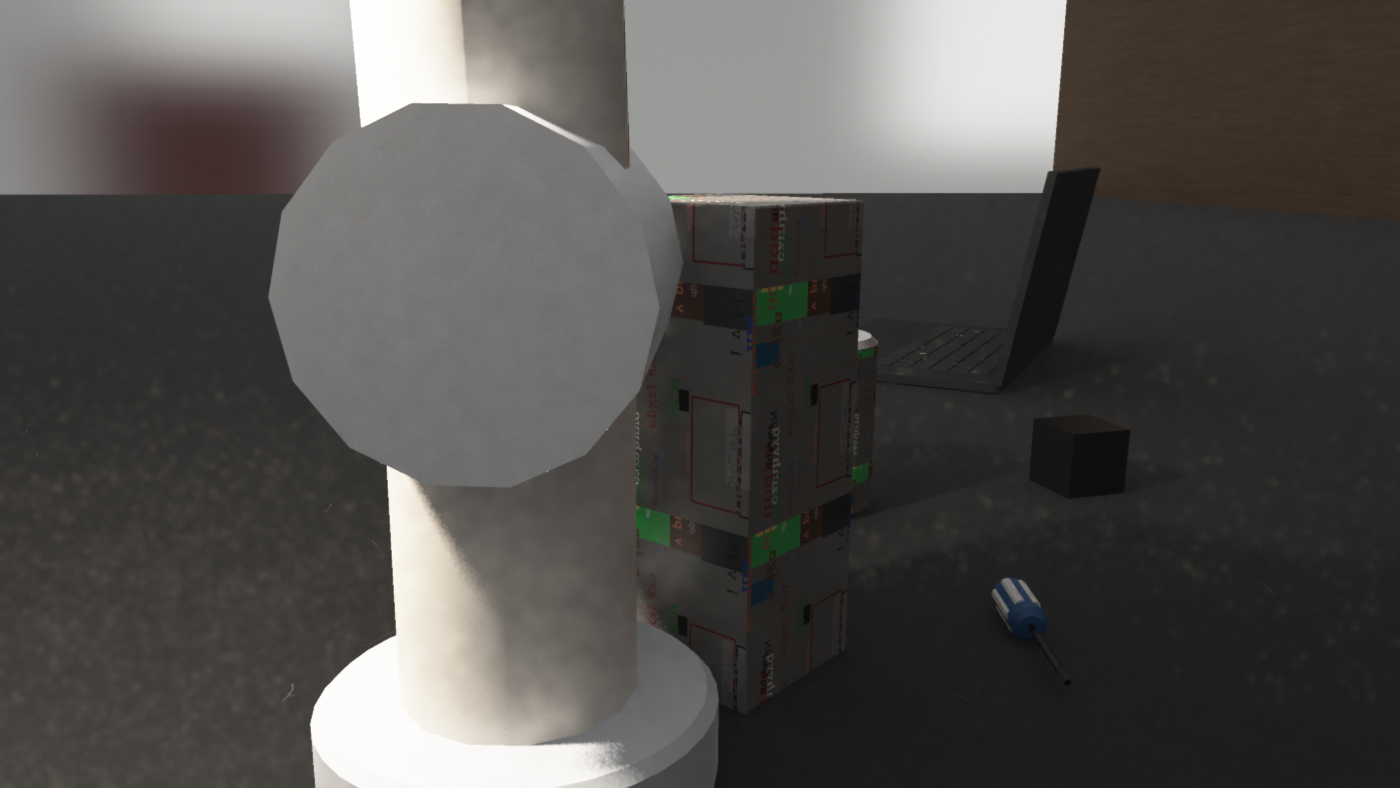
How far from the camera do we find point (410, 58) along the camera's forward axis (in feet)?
0.995

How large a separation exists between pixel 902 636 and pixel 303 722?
26.3cm

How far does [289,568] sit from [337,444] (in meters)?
0.251

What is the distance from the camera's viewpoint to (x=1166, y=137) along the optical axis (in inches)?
185.26

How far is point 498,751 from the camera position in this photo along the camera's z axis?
344 millimetres

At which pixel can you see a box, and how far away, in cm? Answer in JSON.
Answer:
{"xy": [752, 440], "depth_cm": 41.1}

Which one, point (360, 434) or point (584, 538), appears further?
point (584, 538)

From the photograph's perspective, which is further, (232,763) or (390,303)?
(232,763)

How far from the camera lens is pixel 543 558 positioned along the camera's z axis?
33.6 cm

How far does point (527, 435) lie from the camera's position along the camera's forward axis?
305 millimetres

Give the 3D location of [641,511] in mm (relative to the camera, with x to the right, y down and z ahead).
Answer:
(-24, 49, 453)

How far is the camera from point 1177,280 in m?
1.896

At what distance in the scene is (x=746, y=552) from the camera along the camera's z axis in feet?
1.378

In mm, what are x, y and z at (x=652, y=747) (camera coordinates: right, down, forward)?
(-15, 113, 347)

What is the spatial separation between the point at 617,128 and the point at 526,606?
15.0cm

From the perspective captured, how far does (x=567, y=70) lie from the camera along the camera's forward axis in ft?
1.018

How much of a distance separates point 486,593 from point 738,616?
0.413 ft

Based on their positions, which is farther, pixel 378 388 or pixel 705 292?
pixel 705 292
